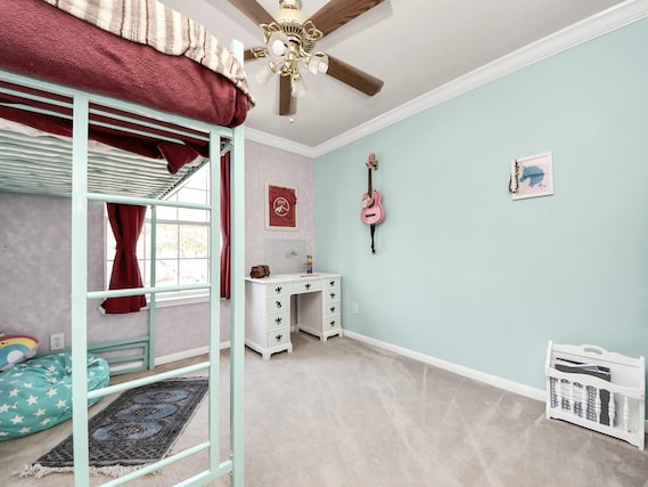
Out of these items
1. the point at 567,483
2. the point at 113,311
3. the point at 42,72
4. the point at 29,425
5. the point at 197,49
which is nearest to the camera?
the point at 42,72

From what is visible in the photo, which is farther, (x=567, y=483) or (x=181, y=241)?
(x=181, y=241)

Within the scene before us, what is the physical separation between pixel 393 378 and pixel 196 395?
1510 mm

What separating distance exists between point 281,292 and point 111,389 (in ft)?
6.77

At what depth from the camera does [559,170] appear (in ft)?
6.25

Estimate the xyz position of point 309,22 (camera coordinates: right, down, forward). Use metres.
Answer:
(-0.07, -1.08, 1.37)

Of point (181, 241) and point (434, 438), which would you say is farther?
point (181, 241)

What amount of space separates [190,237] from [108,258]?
0.73 meters

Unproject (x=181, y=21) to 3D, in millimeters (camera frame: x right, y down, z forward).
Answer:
(-406, -632, 793)

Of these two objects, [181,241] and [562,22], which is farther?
[181,241]

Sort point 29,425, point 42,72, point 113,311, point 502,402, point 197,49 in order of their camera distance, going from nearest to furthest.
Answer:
point 42,72, point 197,49, point 29,425, point 502,402, point 113,311

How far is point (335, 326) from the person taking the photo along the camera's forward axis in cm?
335

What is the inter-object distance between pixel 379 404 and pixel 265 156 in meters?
2.80

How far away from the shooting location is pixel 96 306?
7.68 ft

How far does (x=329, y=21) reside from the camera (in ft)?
4.59

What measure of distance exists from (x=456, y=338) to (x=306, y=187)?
2475 millimetres

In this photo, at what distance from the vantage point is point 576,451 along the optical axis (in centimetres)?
148

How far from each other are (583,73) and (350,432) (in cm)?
264

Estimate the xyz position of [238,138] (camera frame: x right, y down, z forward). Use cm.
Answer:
(-32, -39, 104)

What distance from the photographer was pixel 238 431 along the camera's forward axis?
1.03 meters

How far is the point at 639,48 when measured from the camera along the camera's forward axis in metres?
1.64

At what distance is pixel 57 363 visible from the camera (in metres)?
1.96

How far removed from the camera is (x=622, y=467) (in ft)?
4.51
